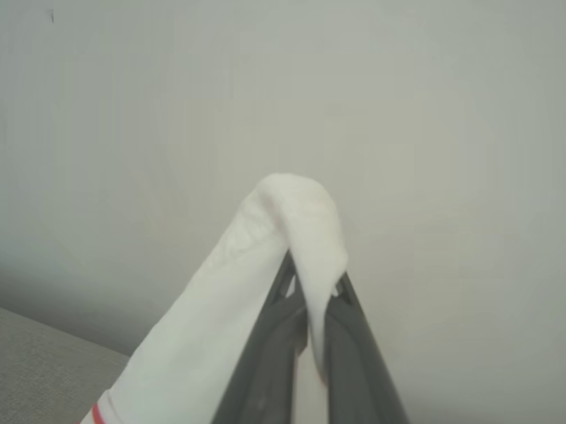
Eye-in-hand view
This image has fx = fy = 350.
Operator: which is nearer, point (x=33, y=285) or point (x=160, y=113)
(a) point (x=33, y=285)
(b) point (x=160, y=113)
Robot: (b) point (x=160, y=113)
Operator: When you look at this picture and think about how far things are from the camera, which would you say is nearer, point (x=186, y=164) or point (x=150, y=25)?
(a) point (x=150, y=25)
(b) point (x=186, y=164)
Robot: (a) point (x=150, y=25)
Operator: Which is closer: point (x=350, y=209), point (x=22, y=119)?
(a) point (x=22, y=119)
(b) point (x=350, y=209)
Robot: (b) point (x=350, y=209)
